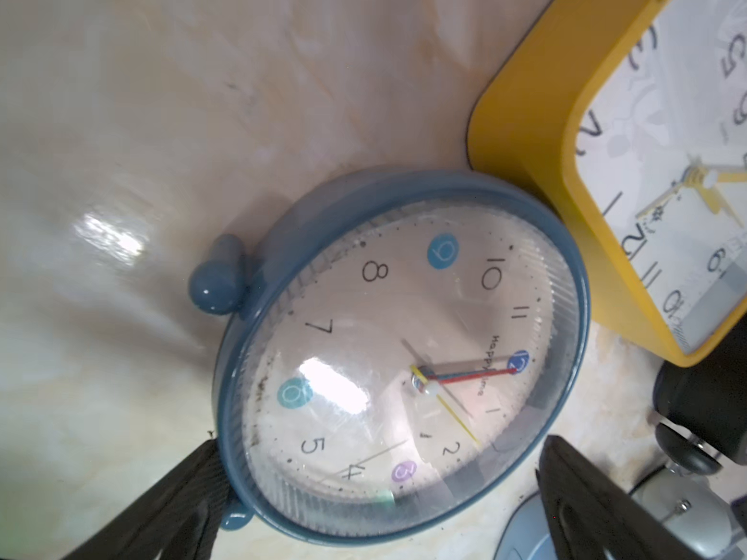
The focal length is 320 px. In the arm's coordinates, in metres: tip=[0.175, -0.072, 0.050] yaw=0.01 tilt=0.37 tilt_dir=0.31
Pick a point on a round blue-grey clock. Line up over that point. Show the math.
Round blue-grey clock: at (409, 296)
Going straight down, the gripper lands at: (368, 430)
Error right in the image ≈ 0.013 m
Error up in the image ≈ 0.043 m
Image right, in the arm's axes = (cos(yaw), sin(yaw)) = (cos(0.01), sin(0.01)) = (1.000, 0.010)
Image up, in the arm's axes = (-sin(yaw), cos(yaw)) = (-0.010, 1.000)
Move = error right * image right + error up * image up = 0.013 * (1.000, 0.010) + 0.043 * (-0.010, 1.000) = (0.013, 0.043) m
Goal = tip + move = (0.175, -0.072) + (0.013, 0.043) = (0.188, -0.029) m
Distance to move = sqrt(0.013^2 + 0.043^2) = 0.045 m
Lined up before moving (within 0.02 m)? 0.045 >= 0.02, so no
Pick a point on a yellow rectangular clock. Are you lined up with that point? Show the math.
Yellow rectangular clock: at (656, 113)
Going straight down, the gripper lands at: (368, 430)
Error right in the image ≈ 0.091 m
Error up in the image ≈ 0.089 m
Image right, in the arm's axes = (cos(yaw), sin(yaw)) = (cos(0.01), sin(0.01)) = (1.000, 0.010)
Image up, in the arm's axes = (-sin(yaw), cos(yaw)) = (-0.010, 1.000)
Move = error right * image right + error up * image up = 0.091 * (1.000, 0.010) + 0.089 * (-0.010, 1.000) = (0.090, 0.090) m
Goal = tip + move = (0.175, -0.072) + (0.090, 0.090) = (0.265, 0.018) m
Distance to move = sqrt(0.090^2 + 0.090^2) = 0.127 m
Lined up (within 0.02 m)? 0.127 >= 0.02, so no
